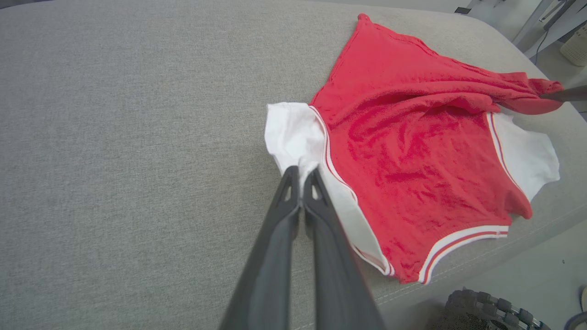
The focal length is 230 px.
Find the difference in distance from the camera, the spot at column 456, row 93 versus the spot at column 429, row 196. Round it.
5 centimetres
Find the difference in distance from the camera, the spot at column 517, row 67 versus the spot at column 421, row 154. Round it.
18 centimetres
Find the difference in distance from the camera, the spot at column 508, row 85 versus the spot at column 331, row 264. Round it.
26 centimetres
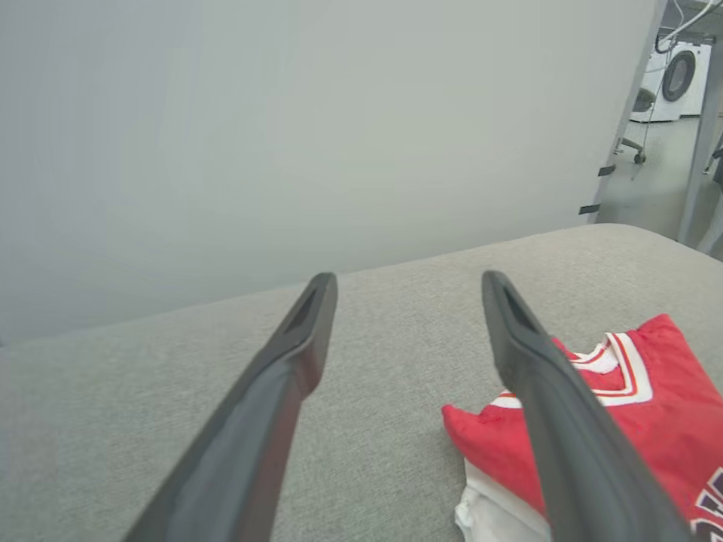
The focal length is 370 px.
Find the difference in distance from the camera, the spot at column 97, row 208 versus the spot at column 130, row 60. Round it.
8 centimetres
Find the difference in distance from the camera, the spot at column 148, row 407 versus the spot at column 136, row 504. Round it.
6 centimetres
